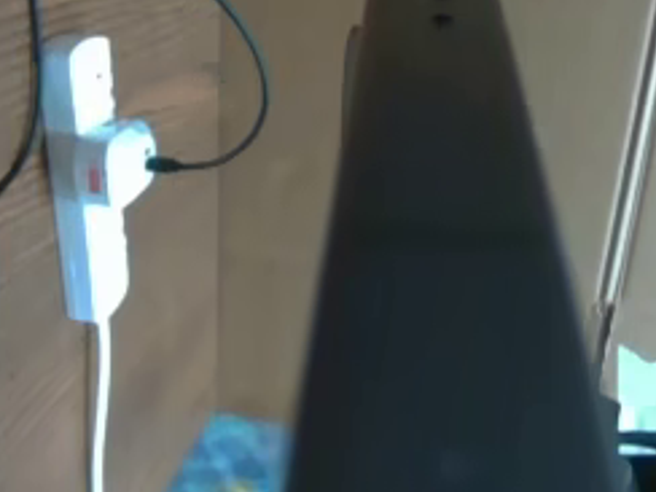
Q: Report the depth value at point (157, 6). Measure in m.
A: 0.735 meters.
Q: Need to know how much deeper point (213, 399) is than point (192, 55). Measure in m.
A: 0.212 meters.
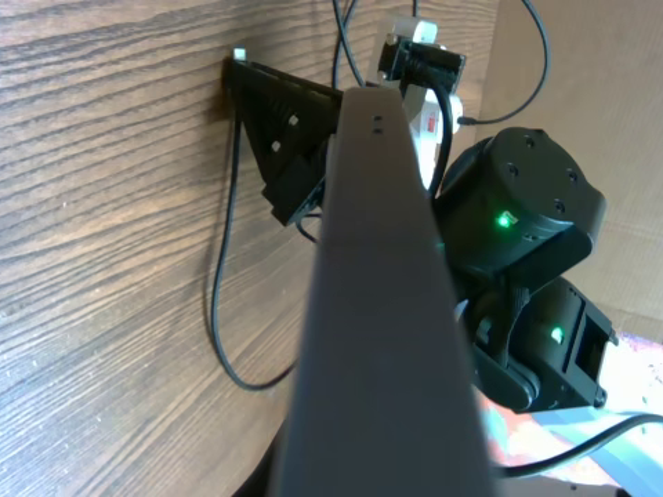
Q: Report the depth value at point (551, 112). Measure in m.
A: 0.794 meters.
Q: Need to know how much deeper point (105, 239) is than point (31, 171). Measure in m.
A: 0.044 meters.
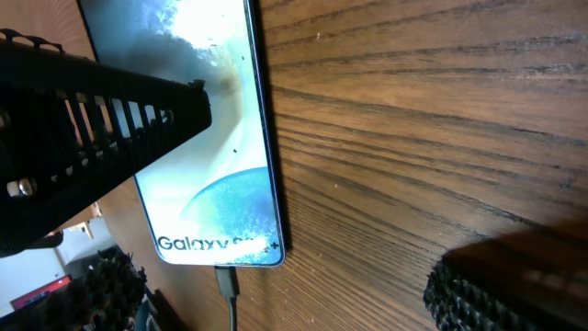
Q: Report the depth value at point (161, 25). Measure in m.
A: 0.141 meters.
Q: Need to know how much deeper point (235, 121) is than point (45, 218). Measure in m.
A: 0.059 meters.
